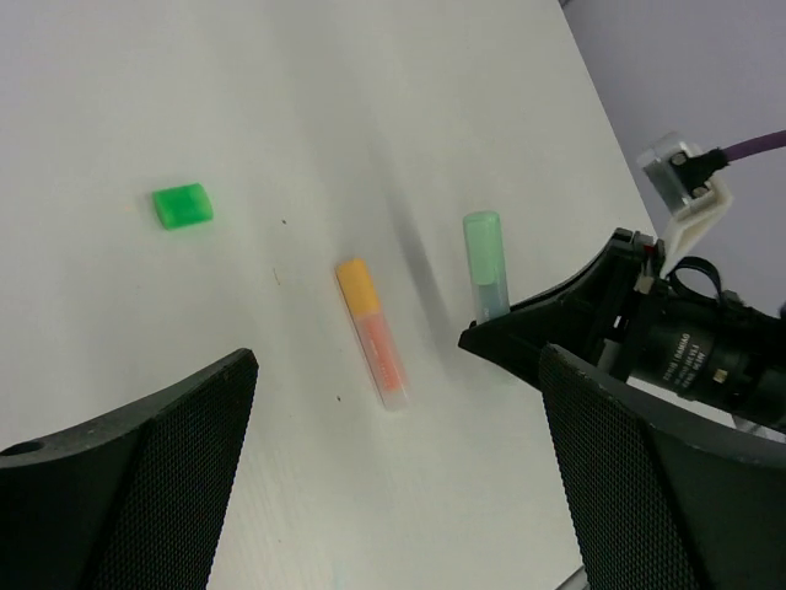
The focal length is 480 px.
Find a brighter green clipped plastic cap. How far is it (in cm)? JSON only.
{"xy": [181, 205], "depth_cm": 31.1}
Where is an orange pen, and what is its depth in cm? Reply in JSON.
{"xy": [353, 275], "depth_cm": 36.2}
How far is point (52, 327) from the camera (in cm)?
26.2
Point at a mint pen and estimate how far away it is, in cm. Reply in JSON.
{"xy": [482, 226], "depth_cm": 33.1}
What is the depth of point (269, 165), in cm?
37.1
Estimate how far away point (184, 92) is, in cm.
35.0
